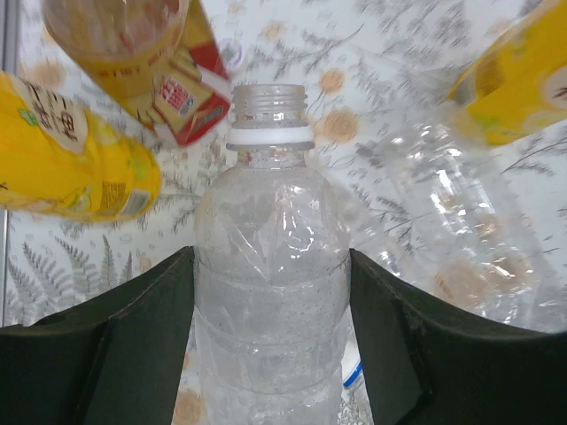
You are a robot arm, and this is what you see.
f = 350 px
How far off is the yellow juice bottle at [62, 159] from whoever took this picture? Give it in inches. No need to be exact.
7 in.

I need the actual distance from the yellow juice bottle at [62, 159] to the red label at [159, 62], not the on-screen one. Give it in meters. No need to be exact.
0.07 m.

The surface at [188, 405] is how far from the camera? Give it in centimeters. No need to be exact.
28 cm.

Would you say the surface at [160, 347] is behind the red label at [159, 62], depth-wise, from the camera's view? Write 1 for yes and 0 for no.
0

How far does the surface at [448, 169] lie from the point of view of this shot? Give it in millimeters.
279 mm.

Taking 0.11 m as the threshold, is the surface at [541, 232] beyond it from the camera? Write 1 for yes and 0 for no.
1

